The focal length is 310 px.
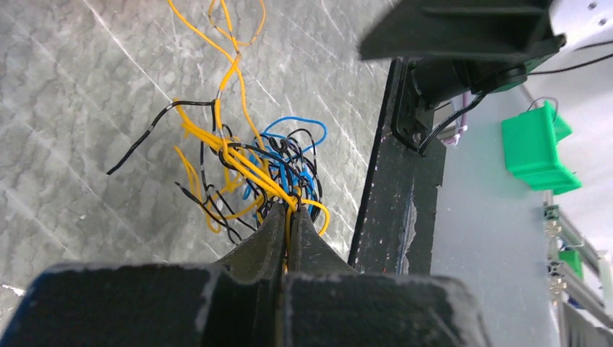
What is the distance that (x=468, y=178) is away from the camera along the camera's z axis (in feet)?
1.530

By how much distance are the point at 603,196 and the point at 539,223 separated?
0.925m

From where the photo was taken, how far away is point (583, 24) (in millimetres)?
286

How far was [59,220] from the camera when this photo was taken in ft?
0.557

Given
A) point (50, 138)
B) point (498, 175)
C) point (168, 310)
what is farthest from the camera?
point (498, 175)

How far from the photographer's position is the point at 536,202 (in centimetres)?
63.2

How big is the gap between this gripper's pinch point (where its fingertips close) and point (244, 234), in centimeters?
9.8

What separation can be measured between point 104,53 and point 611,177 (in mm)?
1530

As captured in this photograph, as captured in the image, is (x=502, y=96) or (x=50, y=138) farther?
(x=502, y=96)

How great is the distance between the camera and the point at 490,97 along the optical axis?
0.595 m

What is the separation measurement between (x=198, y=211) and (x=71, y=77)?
0.368 feet

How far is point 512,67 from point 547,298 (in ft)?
1.584

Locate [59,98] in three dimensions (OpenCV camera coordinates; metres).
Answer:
(-0.145, -0.045, 0.181)

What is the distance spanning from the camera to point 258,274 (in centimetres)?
7.2

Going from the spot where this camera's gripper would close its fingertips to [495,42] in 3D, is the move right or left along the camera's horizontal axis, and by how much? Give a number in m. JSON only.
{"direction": "right", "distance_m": 0.100}

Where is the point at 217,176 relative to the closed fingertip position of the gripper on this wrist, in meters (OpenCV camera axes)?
(-0.059, -0.017, 0.082)

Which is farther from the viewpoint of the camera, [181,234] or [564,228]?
[564,228]

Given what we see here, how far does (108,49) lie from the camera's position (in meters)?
0.202

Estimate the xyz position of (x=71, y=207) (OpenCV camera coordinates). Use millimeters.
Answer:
(-132, 18, 174)

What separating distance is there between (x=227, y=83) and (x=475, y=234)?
15.58 inches

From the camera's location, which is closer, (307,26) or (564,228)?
(307,26)

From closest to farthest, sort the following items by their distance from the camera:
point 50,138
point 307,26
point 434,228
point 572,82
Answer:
point 50,138
point 307,26
point 434,228
point 572,82

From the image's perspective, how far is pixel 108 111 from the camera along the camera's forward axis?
19.5cm

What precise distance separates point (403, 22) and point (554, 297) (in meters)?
0.687

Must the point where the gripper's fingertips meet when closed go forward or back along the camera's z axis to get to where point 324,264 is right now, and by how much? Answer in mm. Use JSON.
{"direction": "back", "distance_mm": 68}

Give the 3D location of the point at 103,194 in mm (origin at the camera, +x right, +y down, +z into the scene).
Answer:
(-121, 11, 185)

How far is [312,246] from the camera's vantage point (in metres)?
0.094
